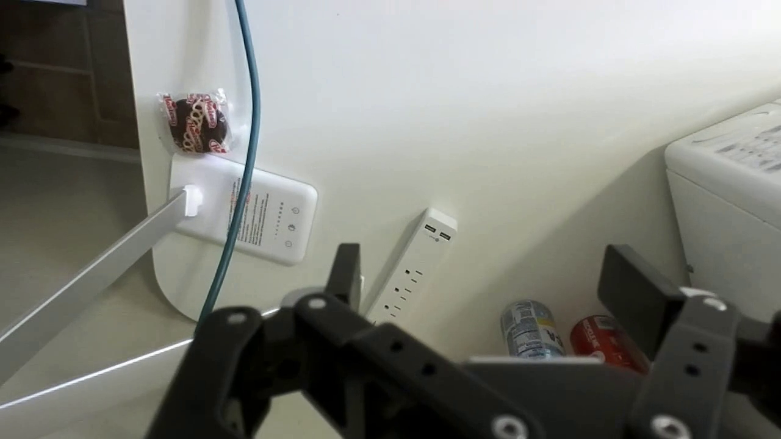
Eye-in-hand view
Is the breadth of the dark cake at (x=196, y=125) smaller than 4 inches? Return a boolean.
=> True
